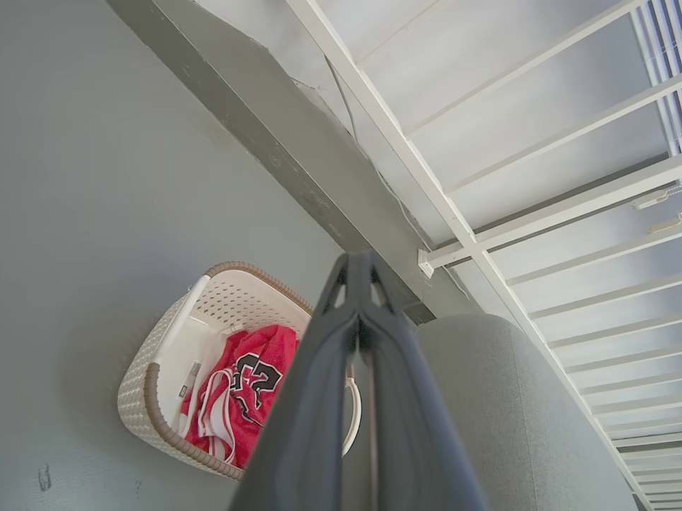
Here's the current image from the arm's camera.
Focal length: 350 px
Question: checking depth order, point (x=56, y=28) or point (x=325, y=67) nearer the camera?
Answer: Point (x=56, y=28).

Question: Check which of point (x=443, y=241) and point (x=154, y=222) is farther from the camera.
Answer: Point (x=443, y=241).

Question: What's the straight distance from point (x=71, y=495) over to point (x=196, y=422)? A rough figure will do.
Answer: ~14 cm.

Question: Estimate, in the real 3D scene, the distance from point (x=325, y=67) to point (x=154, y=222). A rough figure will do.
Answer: ~64 cm.

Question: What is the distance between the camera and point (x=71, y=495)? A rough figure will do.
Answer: ~36 cm.

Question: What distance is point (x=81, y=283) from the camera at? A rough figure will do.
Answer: ~43 cm.

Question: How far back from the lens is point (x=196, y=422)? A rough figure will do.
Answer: ~46 cm.

